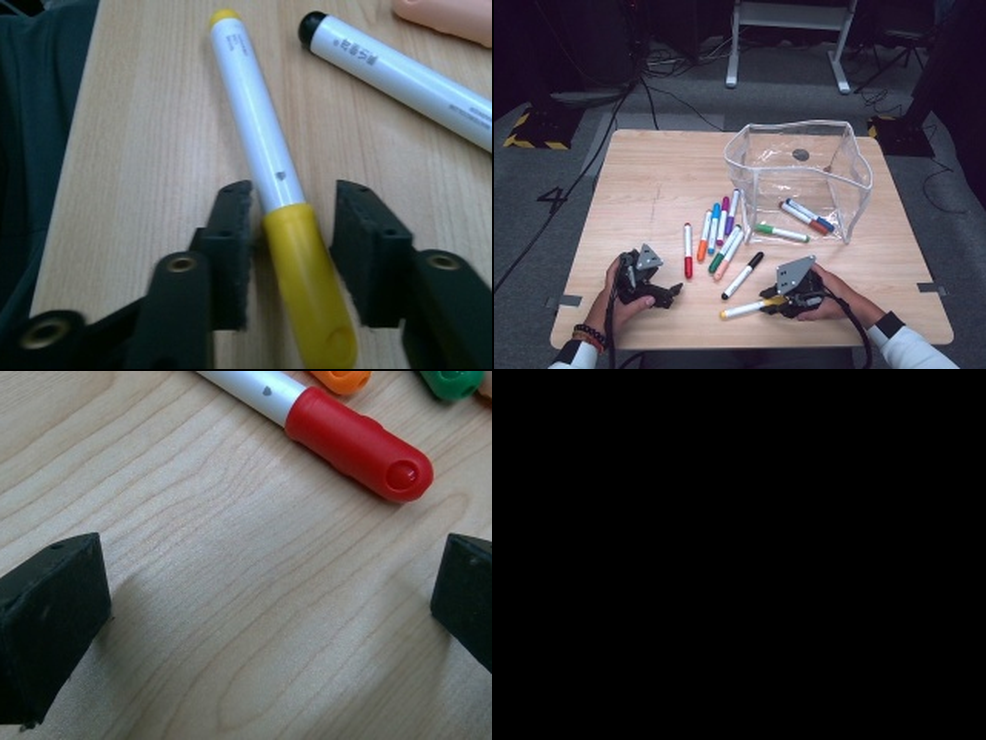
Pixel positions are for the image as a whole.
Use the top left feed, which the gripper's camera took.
Input: Which is further off, pixel (293,213) or pixel (104,154)?
Output: Between pixel (293,213) and pixel (104,154), the more distant from the lens is pixel (104,154).
Input: What's the z-distance of the yellow-capped white marker located at (264,145) from the camera (centimeters)? Round it.
Output: The yellow-capped white marker located at (264,145) lies at roughly 10 centimetres from the camera.
Input: Find the distance between pixel (463,221) and the camera. [centimeters] Round it.
Output: Pixel (463,221) is at a depth of 11 centimetres.
Input: Distance of the black-capped marker located at (433,85) relative to the yellow-capped white marker located at (264,145) (centimeters)? Round it.
Output: A straight line from the yellow-capped white marker located at (264,145) to the black-capped marker located at (433,85) would be 7 centimetres long.
Input: Need depth of pixel (470,44) from the camera. [centimeters] Round it.
Output: Pixel (470,44) is at a depth of 14 centimetres.
Input: For this photo, is pixel (365,148) or pixel (364,231) closer to the camera?
Output: Looking at pixel (365,148) and pixel (364,231), the camera sits closer to pixel (364,231).
Input: Checking: how far is the black-capped marker located at (433,85) from my camera right now (centimeters)? Round it.
Output: The range from the camera to the black-capped marker located at (433,85) is 12 centimetres.
Input: Depth estimate for pixel (479,257), please. [centimeters] Round it.
Output: Pixel (479,257) sits 10 centimetres from the camera.
